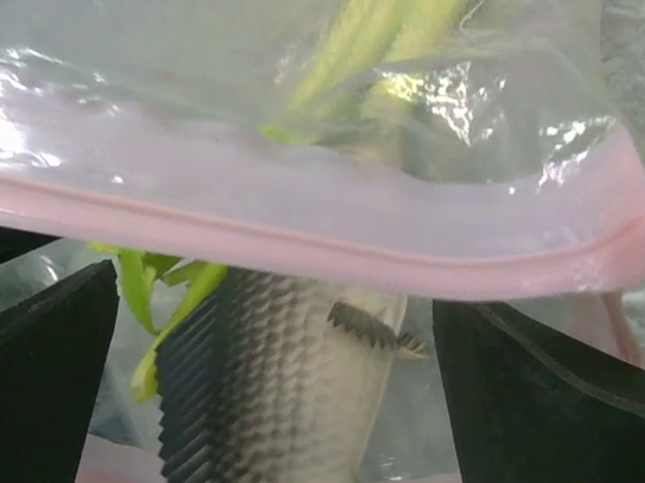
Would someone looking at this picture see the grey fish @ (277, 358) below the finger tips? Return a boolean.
true
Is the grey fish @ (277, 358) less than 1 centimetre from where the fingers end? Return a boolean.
false
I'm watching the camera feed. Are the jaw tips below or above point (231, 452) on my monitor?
above
